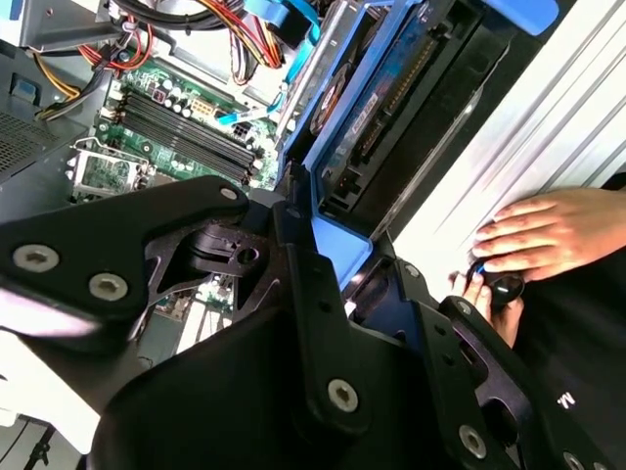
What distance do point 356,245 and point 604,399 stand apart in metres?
0.567

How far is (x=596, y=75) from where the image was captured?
0.384 meters

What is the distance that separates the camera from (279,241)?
0.332 ft

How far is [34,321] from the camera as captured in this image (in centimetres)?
6.0

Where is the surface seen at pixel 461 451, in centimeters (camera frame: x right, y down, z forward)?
(2.6, 3.7, 6.5)

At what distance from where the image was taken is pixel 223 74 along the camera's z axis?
1.198 ft

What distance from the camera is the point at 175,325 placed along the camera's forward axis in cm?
44.4

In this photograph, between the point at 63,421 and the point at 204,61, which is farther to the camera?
the point at 204,61

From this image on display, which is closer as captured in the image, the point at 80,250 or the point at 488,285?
the point at 80,250

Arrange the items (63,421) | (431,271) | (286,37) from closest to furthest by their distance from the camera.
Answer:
(63,421)
(286,37)
(431,271)

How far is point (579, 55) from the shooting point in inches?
14.72

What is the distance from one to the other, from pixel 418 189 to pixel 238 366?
203 millimetres

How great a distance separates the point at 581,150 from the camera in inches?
16.67

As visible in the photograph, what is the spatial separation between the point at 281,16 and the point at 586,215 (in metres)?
0.420

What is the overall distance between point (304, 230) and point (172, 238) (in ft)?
0.123

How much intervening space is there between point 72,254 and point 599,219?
0.507 m

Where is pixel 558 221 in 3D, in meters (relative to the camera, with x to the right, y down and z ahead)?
(0.273, -0.012, 0.424)

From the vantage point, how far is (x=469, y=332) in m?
0.110

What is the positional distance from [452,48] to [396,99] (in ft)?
0.068

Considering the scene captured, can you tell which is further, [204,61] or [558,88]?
[558,88]

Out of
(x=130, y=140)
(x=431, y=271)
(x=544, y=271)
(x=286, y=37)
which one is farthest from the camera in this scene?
(x=431, y=271)

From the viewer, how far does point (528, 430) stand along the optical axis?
8.7cm

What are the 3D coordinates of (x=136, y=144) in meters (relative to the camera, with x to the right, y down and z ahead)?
(-0.176, -0.089, 0.387)
